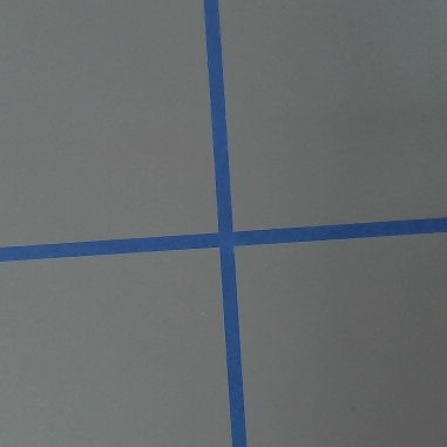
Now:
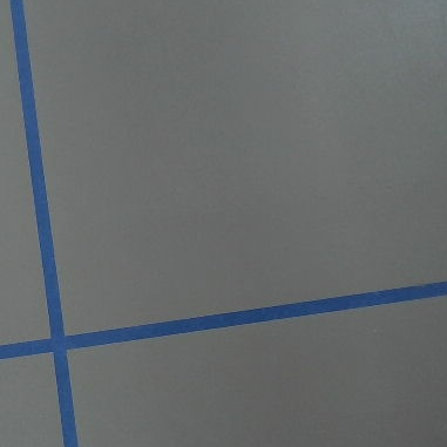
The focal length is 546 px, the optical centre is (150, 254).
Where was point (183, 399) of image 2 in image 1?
[357, 307]
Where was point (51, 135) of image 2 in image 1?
[232, 10]
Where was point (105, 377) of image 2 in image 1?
[274, 277]
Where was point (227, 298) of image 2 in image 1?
[415, 203]
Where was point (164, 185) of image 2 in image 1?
[356, 75]
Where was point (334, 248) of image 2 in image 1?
out of view
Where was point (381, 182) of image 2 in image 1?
out of view
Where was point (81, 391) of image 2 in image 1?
[247, 290]
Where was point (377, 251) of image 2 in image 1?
out of view
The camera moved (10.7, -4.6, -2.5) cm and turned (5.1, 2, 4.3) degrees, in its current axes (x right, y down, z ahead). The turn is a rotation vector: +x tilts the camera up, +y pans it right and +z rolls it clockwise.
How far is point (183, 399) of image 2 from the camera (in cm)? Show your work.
Same point in image 1: (357, 307)
Lens distortion: small
Corrected for the turn = (357, 307) rotated by (-5.1, -2, -4.3) degrees = (343, 341)
Shift in x = 343 - 183 = 160 px
Pixels from centre = 343 - 150 = 193 px
Depth = (focal length × move right - pixels from centre × move ahead) / shift = (546 × 10.7 - 193 × (-2.5)) / 160 = (5842.2 - (-482.5)) / 160 = 6324.7 / 160 = 39.5 cm
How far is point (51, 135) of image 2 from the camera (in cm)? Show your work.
Same point in image 1: (232, 10)
Lens distortion: small
Corrected for the turn = (232, 10) rotated by (-5.1, -2, -4.3) degrees = (194, 63)
Shift in x = 194 - 51 = 143 px
Pixels from centre = 194 - 150 = 44 px
Depth = (focal length × move right - pixels from centre × move ahead) / shift = (546 × 10.7 - 44 × (-2.5)) / 143 = (5842.2 - (-110)) / 143 = 5952.2 / 143 = 41.6 cm
